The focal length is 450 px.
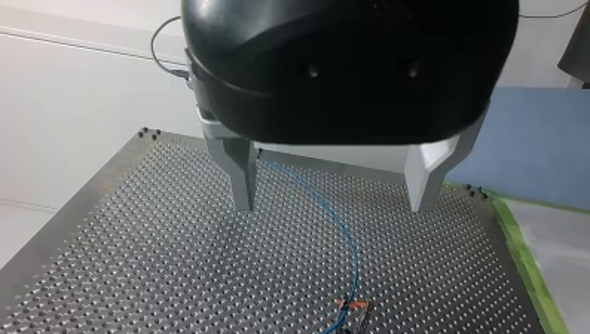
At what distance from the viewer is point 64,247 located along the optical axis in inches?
26.63

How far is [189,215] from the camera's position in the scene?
793mm

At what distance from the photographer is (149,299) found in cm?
61.1

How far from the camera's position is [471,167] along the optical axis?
1.19 m

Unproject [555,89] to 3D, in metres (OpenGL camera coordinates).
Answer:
(0.797, 0.237, -1.389)

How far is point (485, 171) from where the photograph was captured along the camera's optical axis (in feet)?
3.85

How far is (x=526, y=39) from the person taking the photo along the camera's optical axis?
4.699ft

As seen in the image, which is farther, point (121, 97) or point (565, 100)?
point (121, 97)

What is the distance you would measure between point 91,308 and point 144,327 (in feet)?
0.26

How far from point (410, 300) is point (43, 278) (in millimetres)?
528

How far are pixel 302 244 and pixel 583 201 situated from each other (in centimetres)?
76.0

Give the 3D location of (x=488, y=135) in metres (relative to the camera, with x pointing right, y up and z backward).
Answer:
(0.541, 0.087, -1.267)

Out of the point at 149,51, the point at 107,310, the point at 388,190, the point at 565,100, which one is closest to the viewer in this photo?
the point at 107,310

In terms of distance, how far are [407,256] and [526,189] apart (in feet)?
1.70

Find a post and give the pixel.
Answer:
[354, 318]

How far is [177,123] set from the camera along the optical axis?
62.32 inches

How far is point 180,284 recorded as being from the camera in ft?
2.12

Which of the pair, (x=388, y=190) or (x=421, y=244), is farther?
(x=388, y=190)
